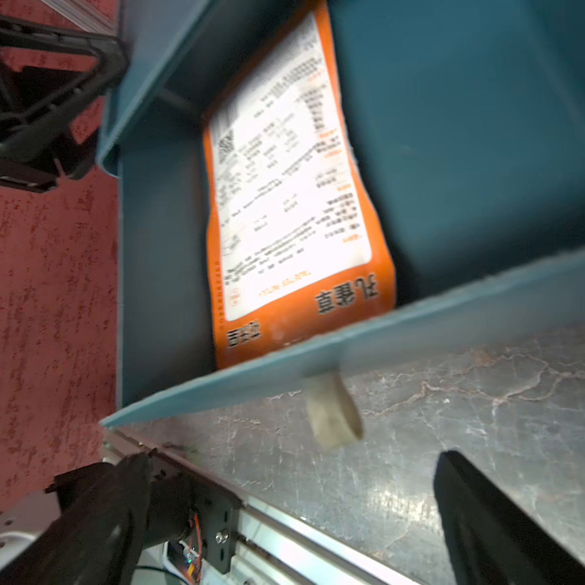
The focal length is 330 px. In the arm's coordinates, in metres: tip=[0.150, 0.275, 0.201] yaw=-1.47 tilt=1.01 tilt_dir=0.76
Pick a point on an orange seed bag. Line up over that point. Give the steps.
Orange seed bag: at (296, 203)
Going straight down, the gripper lands at: (481, 424)
Offset right in the image ≈ -0.024 m
Offset up in the image ≈ 0.102 m
Image right, in the arm's axes = (cos(yaw), sin(yaw)) = (cos(-1.47), sin(-1.47)) = (0.101, -0.995)
Image up, in the arm's axes = (-sin(yaw), cos(yaw)) = (0.995, 0.101)
Move = offset right × image right + offset up × image up = -0.024 × (0.101, -0.995) + 0.102 × (0.995, 0.101) = (0.099, 0.034) m
Goal = tip + move = (0.150, 0.275) + (0.099, 0.034) = (0.249, 0.309) m
Distance to move = √(0.099² + 0.034²) = 0.105 m
Lined up before the move (within 0.02 m)? 0.105 ≥ 0.02, so no
